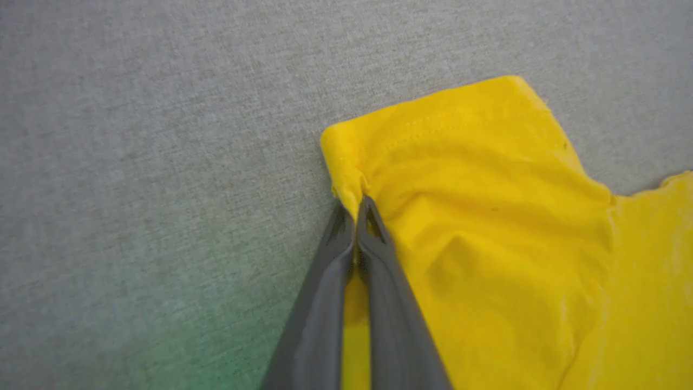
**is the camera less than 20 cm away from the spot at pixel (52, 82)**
Yep

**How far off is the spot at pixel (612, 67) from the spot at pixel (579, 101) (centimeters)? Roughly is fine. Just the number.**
3

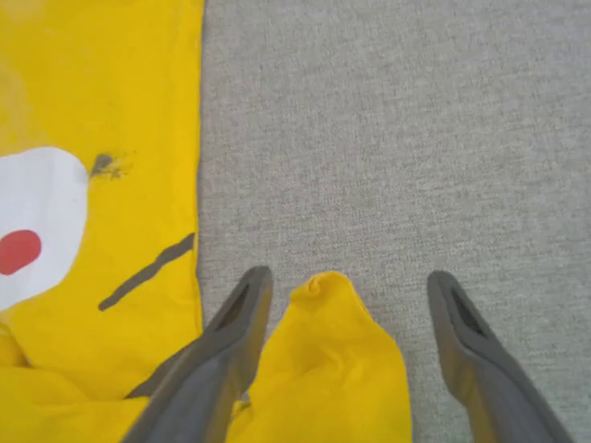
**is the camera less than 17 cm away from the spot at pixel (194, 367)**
Yep

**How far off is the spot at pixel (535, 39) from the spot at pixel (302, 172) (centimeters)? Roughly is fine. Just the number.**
10

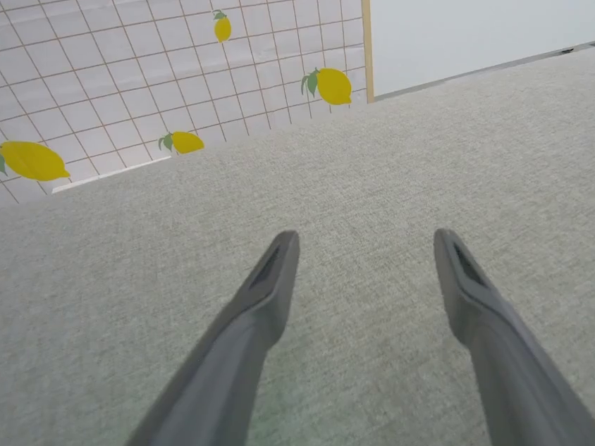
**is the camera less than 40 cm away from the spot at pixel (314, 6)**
Nope

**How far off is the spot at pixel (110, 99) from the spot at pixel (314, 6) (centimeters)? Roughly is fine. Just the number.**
42

